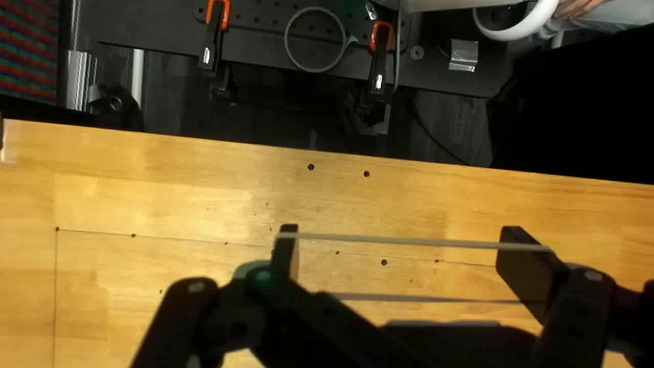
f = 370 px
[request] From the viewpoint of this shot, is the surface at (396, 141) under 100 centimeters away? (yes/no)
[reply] No
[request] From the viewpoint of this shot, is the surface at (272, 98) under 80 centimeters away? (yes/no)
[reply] No
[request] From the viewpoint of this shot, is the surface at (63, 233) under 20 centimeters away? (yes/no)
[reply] No
